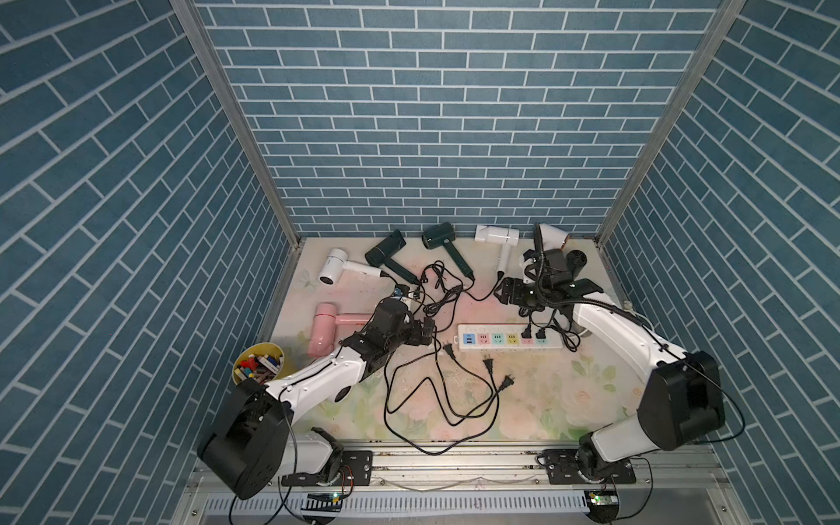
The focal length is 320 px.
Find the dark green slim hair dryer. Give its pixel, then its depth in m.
(380, 256), 1.118 m
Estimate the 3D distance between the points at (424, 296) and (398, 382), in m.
0.290
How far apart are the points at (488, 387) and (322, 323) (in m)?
0.510
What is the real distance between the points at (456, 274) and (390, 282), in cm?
23.2
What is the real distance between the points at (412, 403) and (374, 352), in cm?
30.6
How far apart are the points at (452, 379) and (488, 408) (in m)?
0.120
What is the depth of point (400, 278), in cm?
110.7
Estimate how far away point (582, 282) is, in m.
0.636
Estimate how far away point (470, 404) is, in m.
0.848
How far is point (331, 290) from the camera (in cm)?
108.3
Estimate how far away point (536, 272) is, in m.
0.702
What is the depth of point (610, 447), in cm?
61.6
